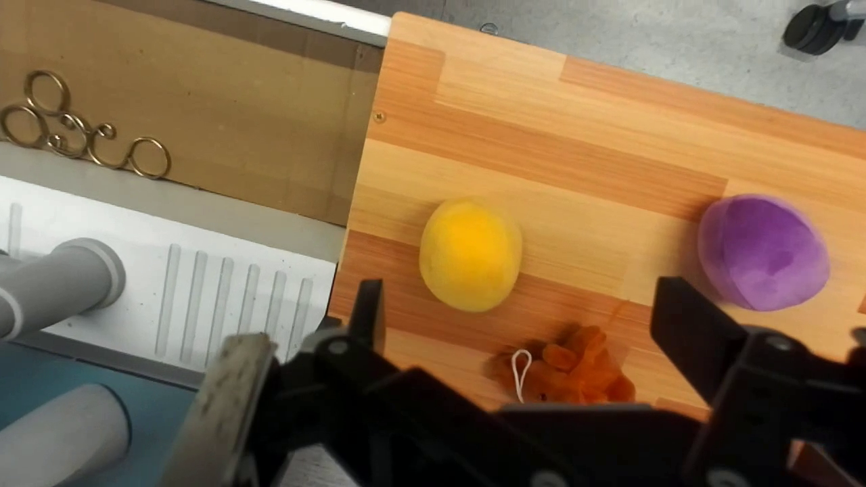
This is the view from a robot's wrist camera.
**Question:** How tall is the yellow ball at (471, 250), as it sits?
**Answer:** 5.3 cm

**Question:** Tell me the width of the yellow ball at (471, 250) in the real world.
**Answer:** 6.1 cm

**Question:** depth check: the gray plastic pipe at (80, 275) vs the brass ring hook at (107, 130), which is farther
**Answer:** the brass ring hook

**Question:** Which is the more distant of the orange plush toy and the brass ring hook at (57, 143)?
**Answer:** the brass ring hook

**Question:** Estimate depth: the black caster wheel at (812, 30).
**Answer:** 75.9 cm

